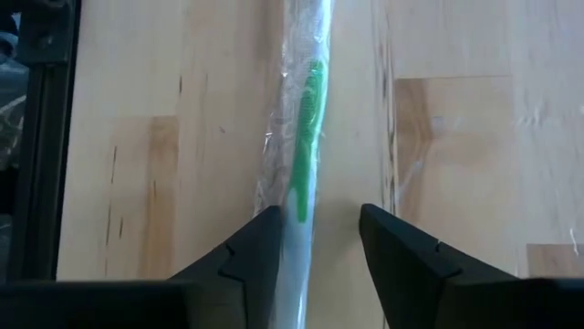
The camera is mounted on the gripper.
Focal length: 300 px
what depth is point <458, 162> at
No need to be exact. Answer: 10 cm
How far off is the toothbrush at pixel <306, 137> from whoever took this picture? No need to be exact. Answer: 10 cm
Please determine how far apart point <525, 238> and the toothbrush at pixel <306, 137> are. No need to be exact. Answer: 8 cm
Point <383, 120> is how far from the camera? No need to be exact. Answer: 11 cm
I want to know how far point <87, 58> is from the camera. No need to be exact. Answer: 12 cm
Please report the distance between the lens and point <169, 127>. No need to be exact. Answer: 11 cm
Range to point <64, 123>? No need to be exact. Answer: 12 cm
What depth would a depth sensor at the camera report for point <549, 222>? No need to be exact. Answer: 10 cm
